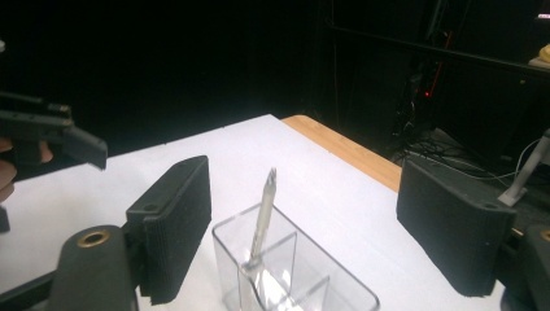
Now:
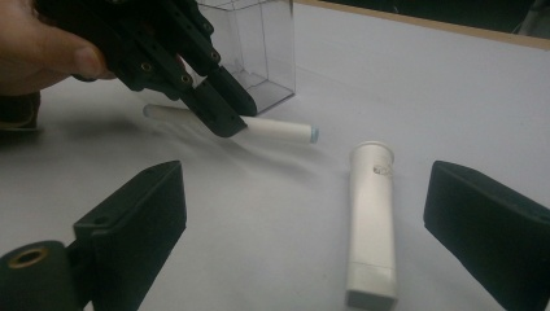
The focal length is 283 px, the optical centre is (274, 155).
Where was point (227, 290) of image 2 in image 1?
out of view
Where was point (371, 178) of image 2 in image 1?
out of view
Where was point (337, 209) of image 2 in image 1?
out of view
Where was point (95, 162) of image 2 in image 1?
out of view
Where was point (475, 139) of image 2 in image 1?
out of view
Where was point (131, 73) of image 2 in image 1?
moved
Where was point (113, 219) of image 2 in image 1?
on the gripper
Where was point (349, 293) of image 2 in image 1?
out of view
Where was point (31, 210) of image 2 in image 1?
out of view
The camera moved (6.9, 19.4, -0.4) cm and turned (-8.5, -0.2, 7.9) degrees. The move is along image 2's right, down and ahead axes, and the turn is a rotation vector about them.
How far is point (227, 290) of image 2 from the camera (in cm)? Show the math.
Same point in image 1: out of view, so can't triangulate
Depth ≈ 13.3 cm
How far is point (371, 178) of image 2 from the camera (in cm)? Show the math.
Same point in image 1: out of view, so can't triangulate
Depth ≈ 15.0 cm
